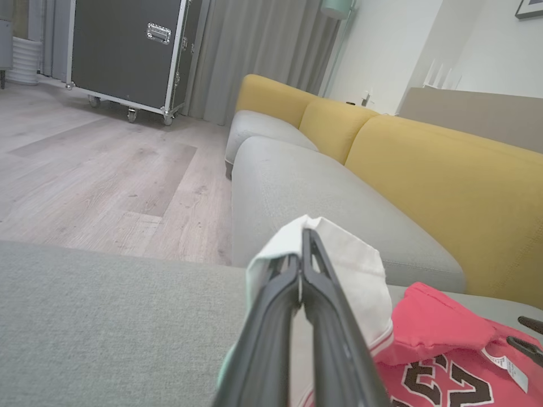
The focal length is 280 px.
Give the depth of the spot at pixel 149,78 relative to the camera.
~216.7 centimetres

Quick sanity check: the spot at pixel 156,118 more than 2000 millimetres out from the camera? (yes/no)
Yes

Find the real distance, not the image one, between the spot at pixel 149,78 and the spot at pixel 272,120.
~96.6 centimetres

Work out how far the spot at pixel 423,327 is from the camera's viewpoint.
~30.8 centimetres

